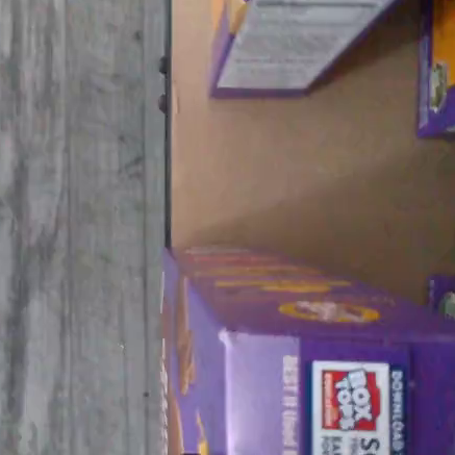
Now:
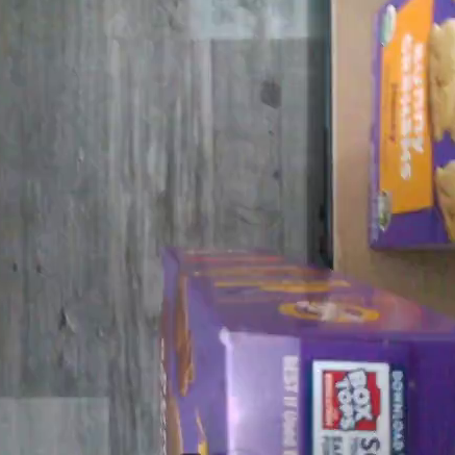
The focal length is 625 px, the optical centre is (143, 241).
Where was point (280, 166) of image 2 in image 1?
[142, 26]
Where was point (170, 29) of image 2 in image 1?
out of view
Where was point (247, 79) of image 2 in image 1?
out of view
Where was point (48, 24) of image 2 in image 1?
out of view
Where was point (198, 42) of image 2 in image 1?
out of view
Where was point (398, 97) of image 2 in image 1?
out of view
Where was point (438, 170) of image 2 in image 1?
out of view
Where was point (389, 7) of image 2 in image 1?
out of view
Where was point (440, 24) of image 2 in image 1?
out of view
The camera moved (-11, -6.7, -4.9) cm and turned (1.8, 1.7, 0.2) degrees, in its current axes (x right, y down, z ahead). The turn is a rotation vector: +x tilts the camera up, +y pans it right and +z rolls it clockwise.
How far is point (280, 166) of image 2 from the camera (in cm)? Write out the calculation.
In image 1: (142, 26)
Lens distortion: small
Without the rotation = (142, 26) rotated by (-1.8, -1.7, -0.2) degrees = (123, 48)
Parallax in x = 123 - 280 = -157 px
Pixels from centre = 123 - 143 = -20 px
Depth = (focal length * move right - pixels from centre * move ahead) / parallax = (625 * (-11) - (-20) * (-4.9)) / (-157) = (-6875 - 98) / (-157) = -6973 / (-157) = 44.4 cm
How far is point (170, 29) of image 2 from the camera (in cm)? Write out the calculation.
In image 1: out of view, so can't triangulate
Depth: about 44.3 cm
